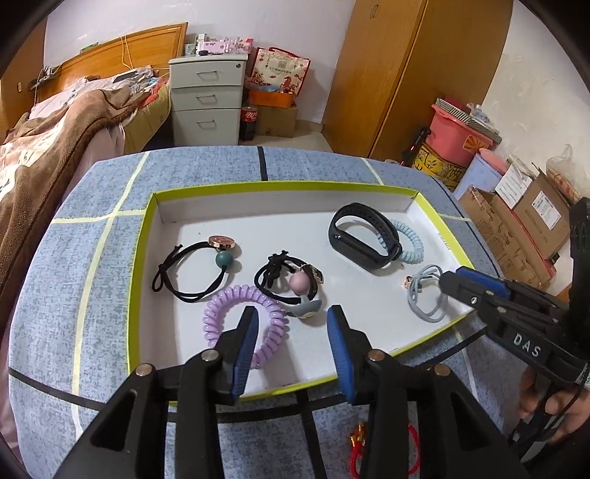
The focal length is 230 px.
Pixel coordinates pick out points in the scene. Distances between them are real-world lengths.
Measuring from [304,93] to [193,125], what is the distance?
2.808 ft

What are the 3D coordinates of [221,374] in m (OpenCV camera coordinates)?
(-0.025, 0.043, 0.069)

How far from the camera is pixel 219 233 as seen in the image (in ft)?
0.594

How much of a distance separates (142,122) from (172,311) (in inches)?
37.92

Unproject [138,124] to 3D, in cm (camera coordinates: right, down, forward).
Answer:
(-62.0, -52.4, 65.4)

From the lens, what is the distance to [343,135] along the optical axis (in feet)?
3.956

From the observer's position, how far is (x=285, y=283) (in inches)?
6.40

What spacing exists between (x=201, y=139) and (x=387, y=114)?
0.980 meters

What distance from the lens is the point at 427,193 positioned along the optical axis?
11.84 inches

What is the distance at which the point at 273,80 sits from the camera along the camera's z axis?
1122 millimetres

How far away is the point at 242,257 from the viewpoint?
0.560ft

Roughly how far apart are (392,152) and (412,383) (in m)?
1.131

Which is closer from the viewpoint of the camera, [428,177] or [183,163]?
[183,163]

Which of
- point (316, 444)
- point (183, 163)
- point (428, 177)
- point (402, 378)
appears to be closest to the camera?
point (402, 378)

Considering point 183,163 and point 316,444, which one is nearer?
point 316,444

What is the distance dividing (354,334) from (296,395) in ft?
0.203

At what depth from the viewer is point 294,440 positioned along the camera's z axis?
9.9 cm

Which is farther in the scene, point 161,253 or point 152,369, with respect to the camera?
point 161,253

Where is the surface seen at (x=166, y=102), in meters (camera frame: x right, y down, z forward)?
(-0.630, -0.758, 0.824)

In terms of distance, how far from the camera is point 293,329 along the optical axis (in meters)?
0.143

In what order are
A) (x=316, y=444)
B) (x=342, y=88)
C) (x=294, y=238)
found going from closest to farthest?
(x=316, y=444)
(x=294, y=238)
(x=342, y=88)

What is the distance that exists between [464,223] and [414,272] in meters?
0.192

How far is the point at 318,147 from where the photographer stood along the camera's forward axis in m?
1.431
